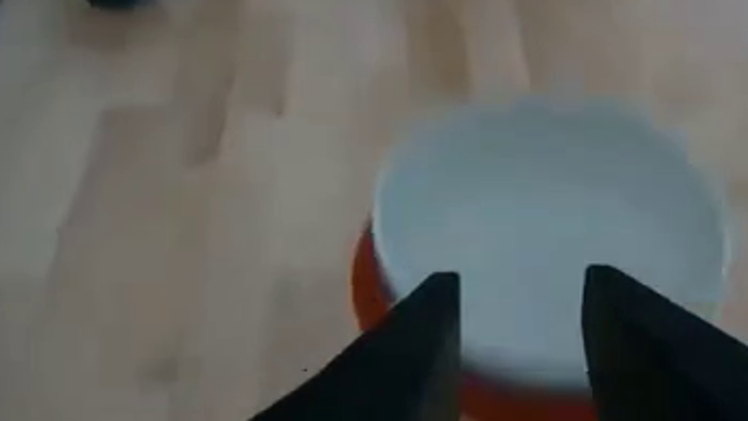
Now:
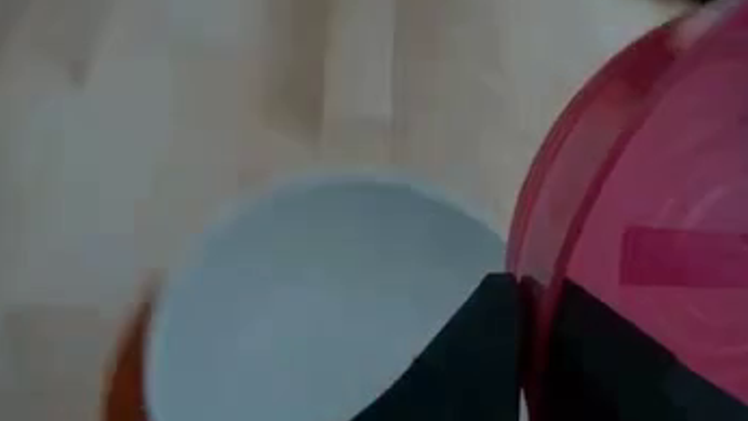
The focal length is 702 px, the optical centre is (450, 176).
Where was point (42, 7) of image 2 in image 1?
[244, 71]
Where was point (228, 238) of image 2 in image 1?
[409, 153]
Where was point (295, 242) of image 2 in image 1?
[461, 154]
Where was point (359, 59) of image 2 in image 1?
[491, 44]
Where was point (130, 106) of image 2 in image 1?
[322, 122]
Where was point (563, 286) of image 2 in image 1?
on the gripper
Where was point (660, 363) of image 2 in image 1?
on the gripper
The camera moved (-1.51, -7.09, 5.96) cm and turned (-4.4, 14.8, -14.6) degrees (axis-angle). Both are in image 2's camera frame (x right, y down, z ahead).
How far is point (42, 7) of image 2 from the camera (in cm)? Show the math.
Match in image 1: (244, 71)
Lens distortion: small
Corrected for the turn = (244, 71) rotated by (4.4, -14.8, 14.6) degrees = (69, -81)
Shift in y = -81 - 7 = -88 px
Pixels from centre = -81 - 176 = -257 px
Depth = (focal length * move down - pixels from centre * move ahead) / shift = (702 * (-7.09) - (-257) * 5.96) / (-88) = (-4977.18 - (-1531.72)) / (-88) = -3445.46 / (-88) = 39.2 cm
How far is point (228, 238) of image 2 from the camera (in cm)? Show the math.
Match in image 1: (409, 153)
Lens distortion: small
Corrected for the turn = (409, 153) rotated by (4.4, -14.8, 14.6) degrees = (236, 63)
Shift in y = 63 - 238 = -175 px
Pixels from centre = 63 - 176 = -113 px
Depth = (focal length * move down - pixels from centre * move ahead) / shift = (702 * (-7.09) - (-113) * 5.96) / (-175) = (-4977.18 - (-673.48)) / (-175) = -4303.7 / (-175) = 24.6 cm
